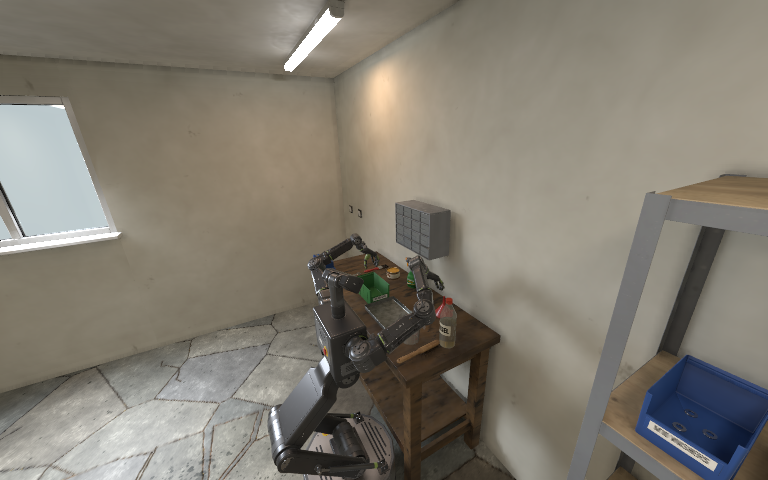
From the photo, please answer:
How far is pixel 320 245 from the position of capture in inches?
134.12

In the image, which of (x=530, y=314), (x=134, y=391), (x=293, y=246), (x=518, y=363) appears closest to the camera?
(x=530, y=314)

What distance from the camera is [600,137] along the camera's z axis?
97.7cm

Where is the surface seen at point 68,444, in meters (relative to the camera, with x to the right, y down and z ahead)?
(-2.186, 1.417, 1.949)

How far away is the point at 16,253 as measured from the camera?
86.77 inches

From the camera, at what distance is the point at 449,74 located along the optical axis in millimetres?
1530

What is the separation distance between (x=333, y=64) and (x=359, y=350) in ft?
7.838

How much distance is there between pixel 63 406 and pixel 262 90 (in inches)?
122.74

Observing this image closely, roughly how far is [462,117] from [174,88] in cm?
244.2

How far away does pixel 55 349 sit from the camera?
8.137 feet

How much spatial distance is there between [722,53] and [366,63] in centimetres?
210.2

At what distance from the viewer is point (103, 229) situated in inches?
95.71

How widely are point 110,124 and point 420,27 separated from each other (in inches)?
98.53

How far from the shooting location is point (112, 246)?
2.472 metres

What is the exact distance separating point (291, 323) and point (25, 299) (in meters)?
2.130

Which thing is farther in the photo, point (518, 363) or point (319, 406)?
point (518, 363)

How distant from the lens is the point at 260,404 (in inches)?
86.60

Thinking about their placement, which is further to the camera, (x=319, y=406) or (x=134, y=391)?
(x=134, y=391)

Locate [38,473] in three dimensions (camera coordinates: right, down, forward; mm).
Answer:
(-2185, 1477, 1779)

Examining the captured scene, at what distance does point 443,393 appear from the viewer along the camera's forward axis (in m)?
1.952

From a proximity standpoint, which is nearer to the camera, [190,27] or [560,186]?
[560,186]

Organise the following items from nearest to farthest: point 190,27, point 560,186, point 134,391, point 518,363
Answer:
point 560,186, point 518,363, point 190,27, point 134,391

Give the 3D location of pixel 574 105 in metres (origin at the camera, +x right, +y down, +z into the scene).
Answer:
(0.696, -0.492, 1.028)
